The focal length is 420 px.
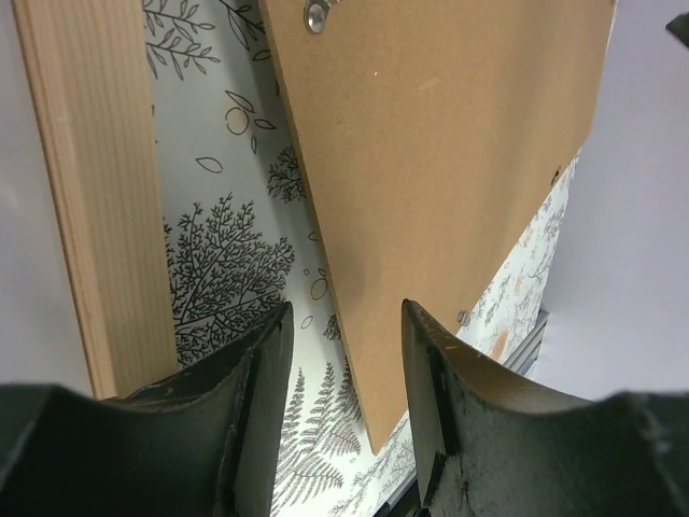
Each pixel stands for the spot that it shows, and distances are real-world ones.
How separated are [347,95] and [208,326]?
3.12 inches

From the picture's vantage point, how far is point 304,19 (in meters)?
0.10

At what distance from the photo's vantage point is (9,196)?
8.0cm

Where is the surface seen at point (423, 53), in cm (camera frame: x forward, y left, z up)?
(14.5, -2.5, 7.1)

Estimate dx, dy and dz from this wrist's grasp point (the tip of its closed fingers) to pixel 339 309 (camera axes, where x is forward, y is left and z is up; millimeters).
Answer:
(3, 2, 2)

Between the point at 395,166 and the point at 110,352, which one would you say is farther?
the point at 395,166

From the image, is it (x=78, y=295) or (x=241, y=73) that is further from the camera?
(x=241, y=73)

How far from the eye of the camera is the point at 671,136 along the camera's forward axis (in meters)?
0.43

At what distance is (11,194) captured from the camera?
0.263 feet

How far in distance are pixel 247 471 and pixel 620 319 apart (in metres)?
0.57

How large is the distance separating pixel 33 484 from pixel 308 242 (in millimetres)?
121

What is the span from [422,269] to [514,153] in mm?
118

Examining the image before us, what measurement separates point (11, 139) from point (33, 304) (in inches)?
1.34

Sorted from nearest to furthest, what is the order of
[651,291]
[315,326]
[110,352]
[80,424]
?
[80,424]
[110,352]
[315,326]
[651,291]

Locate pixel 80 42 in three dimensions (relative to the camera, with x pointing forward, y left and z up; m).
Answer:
(0.065, 0.042, 0.034)

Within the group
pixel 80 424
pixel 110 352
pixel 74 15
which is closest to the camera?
pixel 80 424

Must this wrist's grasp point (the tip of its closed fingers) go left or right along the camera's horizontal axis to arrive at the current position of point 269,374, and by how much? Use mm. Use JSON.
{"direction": "left", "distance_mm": 18}

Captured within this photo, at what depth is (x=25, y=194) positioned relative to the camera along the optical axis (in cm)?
8.2

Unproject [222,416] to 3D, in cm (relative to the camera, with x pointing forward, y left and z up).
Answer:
(6.7, 2.0, -2.5)

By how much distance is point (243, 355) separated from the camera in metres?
0.10

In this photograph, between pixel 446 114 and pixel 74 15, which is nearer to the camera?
pixel 74 15

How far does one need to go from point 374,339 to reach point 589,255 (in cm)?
44.5

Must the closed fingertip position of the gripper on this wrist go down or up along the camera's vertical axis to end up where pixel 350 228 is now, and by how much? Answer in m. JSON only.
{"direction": "up", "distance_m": 0.030}

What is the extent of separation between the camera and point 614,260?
0.51 metres

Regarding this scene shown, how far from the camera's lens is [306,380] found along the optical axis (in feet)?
0.58

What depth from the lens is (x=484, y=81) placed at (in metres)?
0.20

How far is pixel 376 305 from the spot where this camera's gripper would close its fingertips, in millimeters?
27
